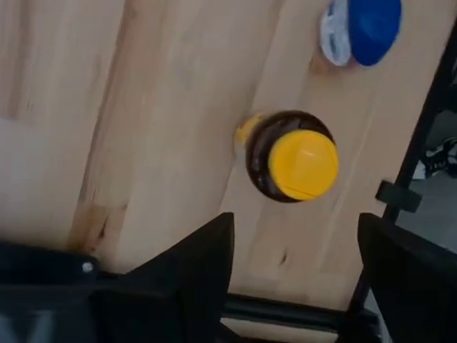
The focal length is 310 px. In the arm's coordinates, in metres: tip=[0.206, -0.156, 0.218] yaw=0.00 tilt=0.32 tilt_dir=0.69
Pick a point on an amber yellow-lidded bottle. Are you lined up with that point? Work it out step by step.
Amber yellow-lidded bottle: pixel (289, 166)
Going straight down, the gripper lands at: (229, 162)
Gap right in the image ≈ 0.025 m
Gap up in the image ≈ 0.011 m
Image right, in the arm's axes = (cos(yaw), sin(yaw)) = (cos(0.00), sin(0.00)) = (1.000, 0.000)
Image up, in the arm's axes = (-sin(yaw), cos(yaw)) = (0.000, 1.000)
Move = gap right * image right + gap up * image up = 0.025 * (1.000, 0.000) + 0.011 * (0.000, 1.000) = (0.025, 0.011) m
New position = tip + move = (0.206, -0.156) + (0.025, 0.011) = (0.231, -0.145) m
Length of the move = sqrt(0.025^2 + 0.011^2) = 0.027 m
Lined up (within 0.02 m)? 0.027 >= 0.02, so no
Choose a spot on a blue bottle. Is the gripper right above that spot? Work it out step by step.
Blue bottle: pixel (361, 30)
Going straight down, the gripper lands at: (229, 162)
Gap right in the image ≈ 0.097 m
Gap up in the image ≈ 0.114 m
Image right, in the arm's axes = (cos(yaw), sin(yaw)) = (cos(0.00), sin(0.00)) = (1.000, 0.000)
Image up, in the arm's axes = (-sin(yaw), cos(yaw)) = (0.000, 1.000)
Move = gap right * image right + gap up * image up = 0.097 * (1.000, 0.000) + 0.114 * (0.000, 1.000) = (0.097, 0.114) m
New position = tip + move = (0.206, -0.156) + (0.097, 0.114) = (0.303, -0.042) m
Length of the move = sqrt(0.097^2 + 0.114^2) = 0.150 m
Lined up (within 0.02 m)? 0.150 >= 0.02, so no
